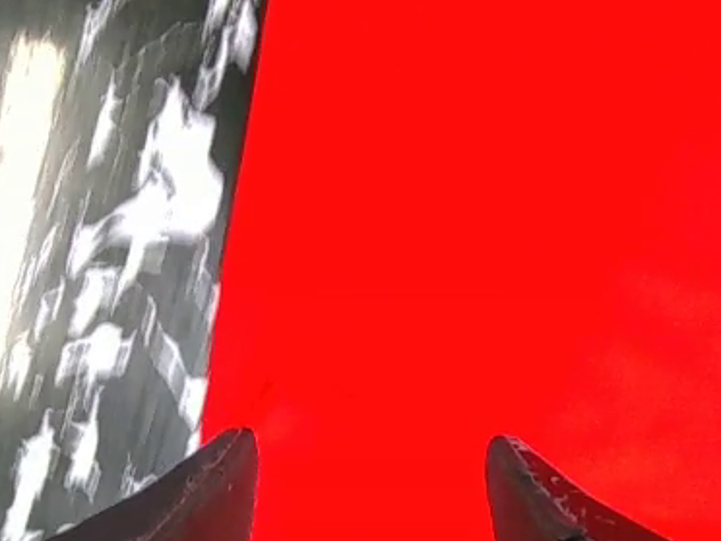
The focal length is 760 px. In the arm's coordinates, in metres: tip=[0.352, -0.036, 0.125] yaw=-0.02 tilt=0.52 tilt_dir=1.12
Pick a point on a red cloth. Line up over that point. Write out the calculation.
Red cloth: at (617, 181)
Going straight down, the gripper lands at: (295, 288)
Error right in the picture ≈ 0.110 m
Error up in the picture ≈ 0.033 m
Picture right, in the arm's axes = (cos(yaw), sin(yaw)) = (cos(-0.02), sin(-0.02)) = (1.000, -0.020)
Picture up, in the arm's axes = (-sin(yaw), cos(yaw)) = (0.020, 1.000)
Move = error right * picture right + error up * picture up = 0.110 * (1.000, -0.020) + 0.033 * (0.020, 1.000) = (0.111, 0.031) m
New position = tip + move = (0.352, -0.036) + (0.111, 0.031) = (0.463, -0.005) m
Length of the move = sqrt(0.111^2 + 0.031^2) = 0.115 m
Already lined up (within 0.02 m)? 0.115 >= 0.02, so no
